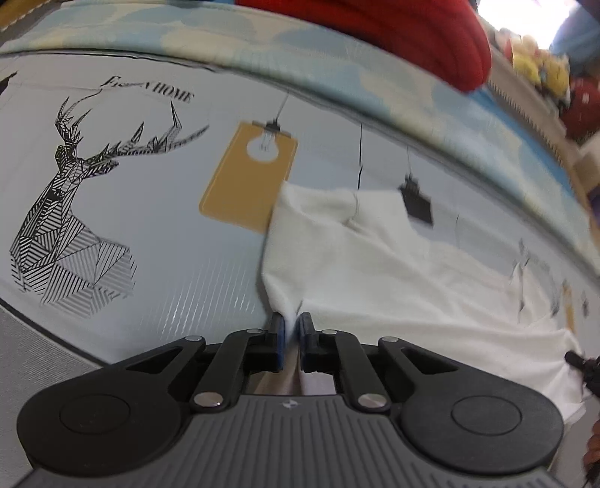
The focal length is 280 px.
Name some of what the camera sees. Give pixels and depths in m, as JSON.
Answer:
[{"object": "white garment", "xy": [375, 270], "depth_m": 0.199}]

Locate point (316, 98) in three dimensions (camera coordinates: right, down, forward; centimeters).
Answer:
(2.8, -18.6, 30.7)

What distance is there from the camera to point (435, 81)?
44.3 centimetres

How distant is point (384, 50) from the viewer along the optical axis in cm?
44.2

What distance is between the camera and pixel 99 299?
0.499 feet

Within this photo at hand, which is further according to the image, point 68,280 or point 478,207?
point 478,207

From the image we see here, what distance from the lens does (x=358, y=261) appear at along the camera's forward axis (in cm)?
19.8

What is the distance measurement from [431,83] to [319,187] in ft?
1.37

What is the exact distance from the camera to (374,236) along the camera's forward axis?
0.686 ft

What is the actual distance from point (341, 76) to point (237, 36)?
173 millimetres

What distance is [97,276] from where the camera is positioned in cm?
15.7

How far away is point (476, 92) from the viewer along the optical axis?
1.725 feet

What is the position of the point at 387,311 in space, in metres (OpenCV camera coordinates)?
(0.068, 0.043, 0.189)

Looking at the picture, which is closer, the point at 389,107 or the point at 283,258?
the point at 283,258

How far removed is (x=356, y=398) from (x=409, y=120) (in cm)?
37.6

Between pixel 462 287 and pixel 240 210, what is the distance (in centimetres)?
21.5

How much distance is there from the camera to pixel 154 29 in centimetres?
28.6
